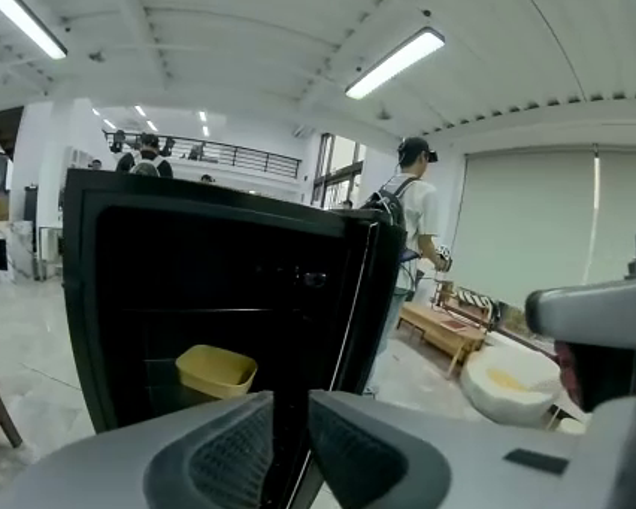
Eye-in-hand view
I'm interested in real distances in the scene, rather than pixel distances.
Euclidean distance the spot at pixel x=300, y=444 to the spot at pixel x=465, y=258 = 3292 mm.
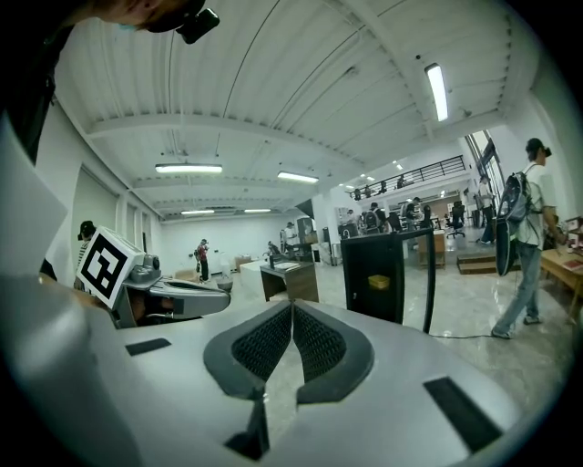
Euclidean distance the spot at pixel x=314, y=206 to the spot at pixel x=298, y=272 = 4138 mm.
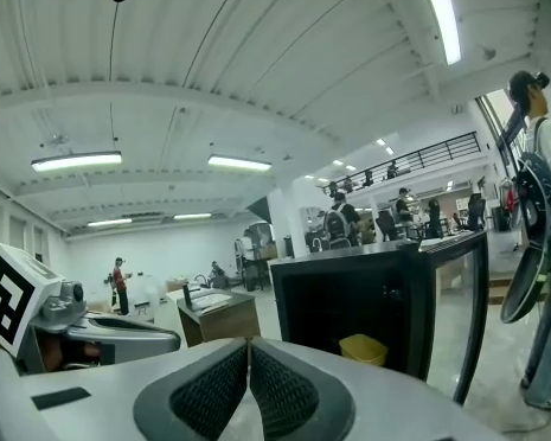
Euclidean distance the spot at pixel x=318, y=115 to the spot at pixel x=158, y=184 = 3291 mm.
